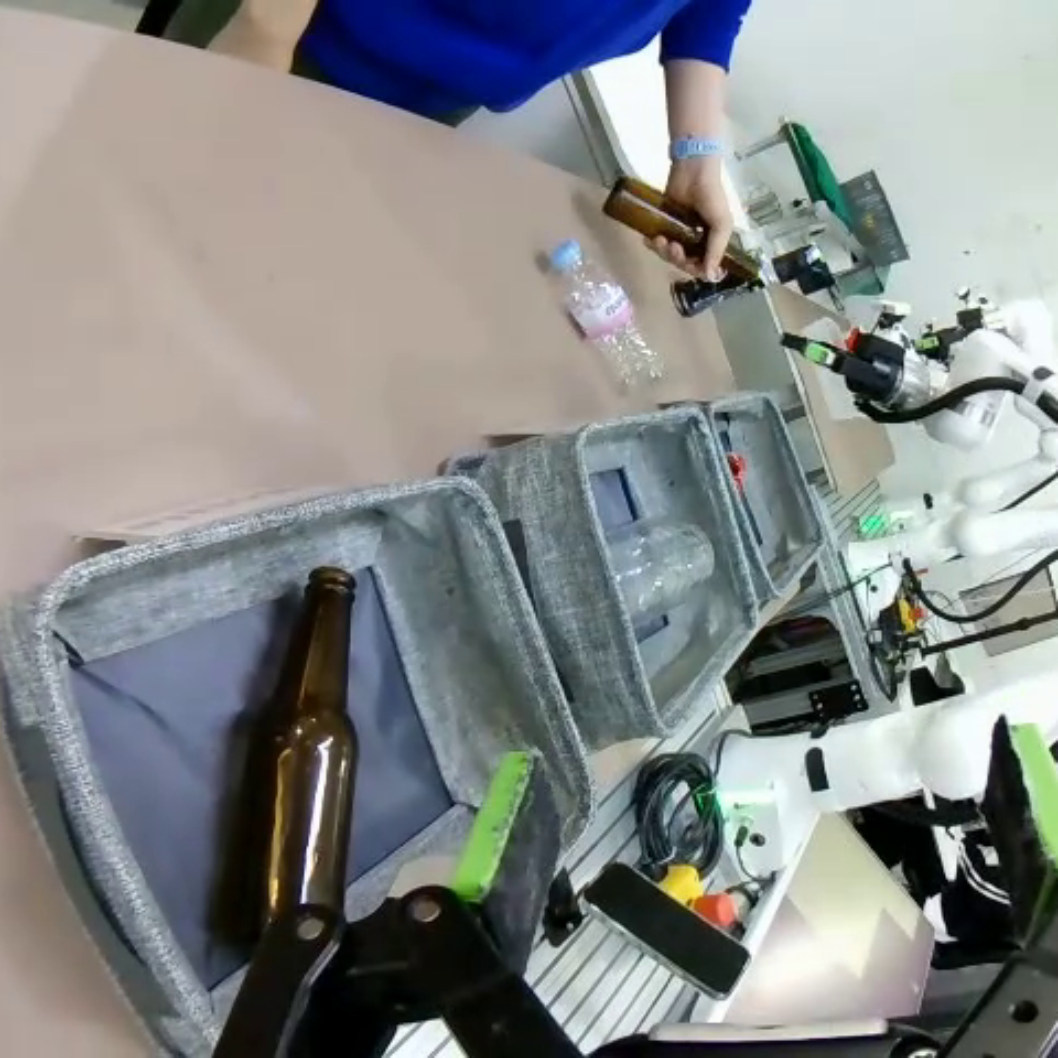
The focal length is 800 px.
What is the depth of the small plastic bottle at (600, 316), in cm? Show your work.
Real size ≈ 5.5 cm
Edges: (580, 330), (626, 300)
Size in pixels = √((626 − 580)² + (330 − 300)²) = 55 px
Depth = focal length × real size / size in pixels = 800 × 5.5 / 55 = 80.0 cm
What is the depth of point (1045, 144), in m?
2.89
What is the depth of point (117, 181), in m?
0.35
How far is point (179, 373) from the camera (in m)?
0.38
